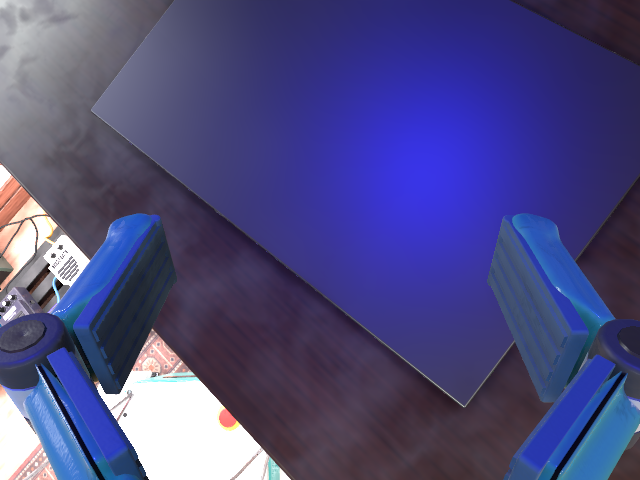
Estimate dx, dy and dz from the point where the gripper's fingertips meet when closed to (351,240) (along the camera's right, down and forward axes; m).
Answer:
(0.017, -0.002, 0.151)

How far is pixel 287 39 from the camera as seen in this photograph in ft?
1.051

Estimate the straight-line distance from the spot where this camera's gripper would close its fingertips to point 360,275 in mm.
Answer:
150

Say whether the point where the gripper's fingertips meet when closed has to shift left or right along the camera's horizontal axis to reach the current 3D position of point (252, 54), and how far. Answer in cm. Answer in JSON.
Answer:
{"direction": "left", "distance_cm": 5.1}

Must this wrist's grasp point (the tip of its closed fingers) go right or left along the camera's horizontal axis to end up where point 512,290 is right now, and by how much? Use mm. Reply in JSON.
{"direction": "right", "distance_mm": 48}

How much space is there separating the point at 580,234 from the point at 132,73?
32.5cm

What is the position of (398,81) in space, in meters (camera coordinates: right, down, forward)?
(0.051, -0.104, 0.298)

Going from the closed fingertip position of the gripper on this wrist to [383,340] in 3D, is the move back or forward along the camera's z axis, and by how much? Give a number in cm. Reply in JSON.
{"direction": "forward", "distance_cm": 13.8}

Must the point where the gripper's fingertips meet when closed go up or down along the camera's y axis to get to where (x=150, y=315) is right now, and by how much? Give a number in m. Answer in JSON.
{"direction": "down", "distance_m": 0.019}

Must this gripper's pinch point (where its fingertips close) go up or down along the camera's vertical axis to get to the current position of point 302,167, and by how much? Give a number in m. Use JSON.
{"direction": "up", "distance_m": 0.050}

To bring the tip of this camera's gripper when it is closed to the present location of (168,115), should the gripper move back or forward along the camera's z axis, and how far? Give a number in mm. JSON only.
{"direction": "forward", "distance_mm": 194}

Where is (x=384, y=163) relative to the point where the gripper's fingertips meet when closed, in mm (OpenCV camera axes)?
(38, -51, 155)

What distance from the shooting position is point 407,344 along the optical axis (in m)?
0.271

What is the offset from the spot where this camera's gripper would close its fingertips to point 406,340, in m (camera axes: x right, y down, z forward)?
(0.049, 0.058, 0.135)

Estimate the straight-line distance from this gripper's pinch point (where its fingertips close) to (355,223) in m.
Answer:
0.154

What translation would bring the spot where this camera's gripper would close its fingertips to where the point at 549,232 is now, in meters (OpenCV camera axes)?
(0.056, -0.004, -0.019)

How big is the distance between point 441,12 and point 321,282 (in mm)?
194

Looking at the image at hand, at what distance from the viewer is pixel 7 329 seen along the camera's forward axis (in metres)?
0.094

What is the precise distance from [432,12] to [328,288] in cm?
19.4

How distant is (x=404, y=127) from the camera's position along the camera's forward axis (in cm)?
29.3
